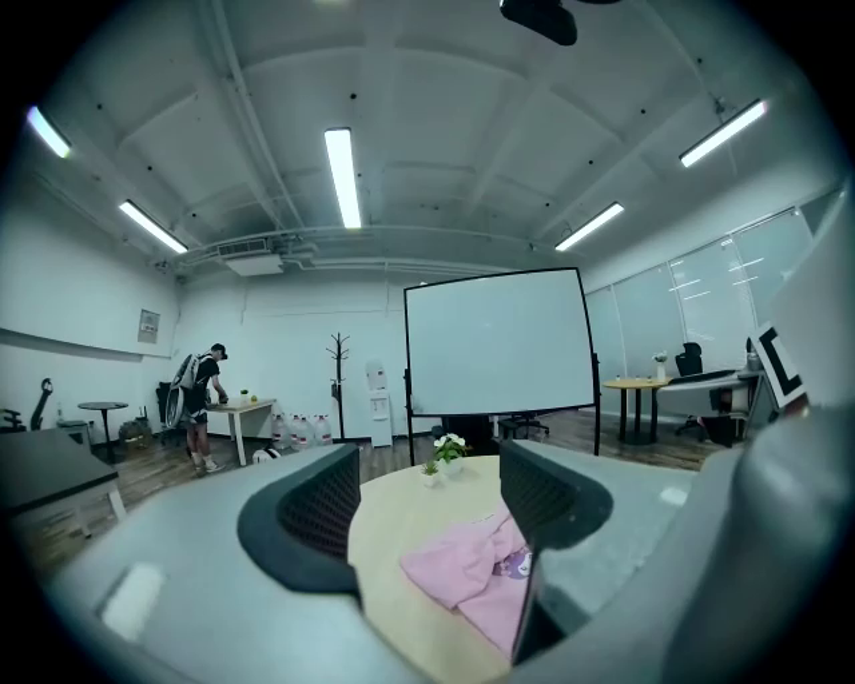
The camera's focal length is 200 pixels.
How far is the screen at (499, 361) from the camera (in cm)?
127.9
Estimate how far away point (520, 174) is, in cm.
223.5
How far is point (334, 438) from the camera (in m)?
2.735
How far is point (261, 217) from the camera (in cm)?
221.0
